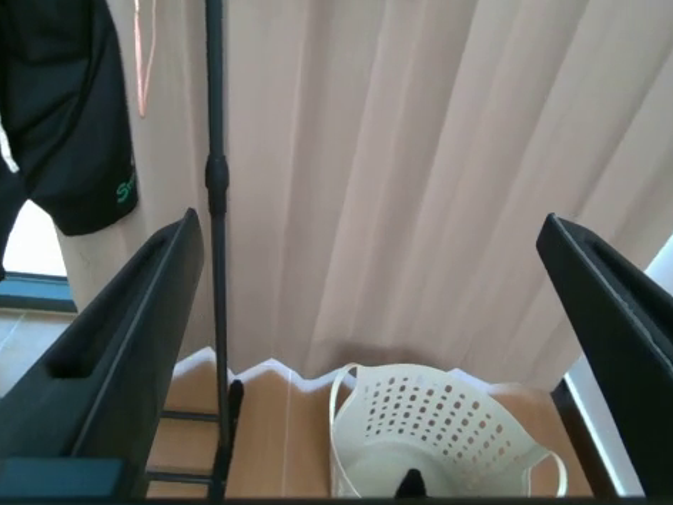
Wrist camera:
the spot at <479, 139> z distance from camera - 34.0 in
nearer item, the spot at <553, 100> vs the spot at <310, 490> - the spot at <553, 100>
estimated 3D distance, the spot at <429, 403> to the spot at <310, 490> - 13.9 in
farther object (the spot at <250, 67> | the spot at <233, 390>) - the spot at <233, 390>
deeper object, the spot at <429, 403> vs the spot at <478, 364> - the spot at <478, 364>
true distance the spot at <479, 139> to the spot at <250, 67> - 17.2 in
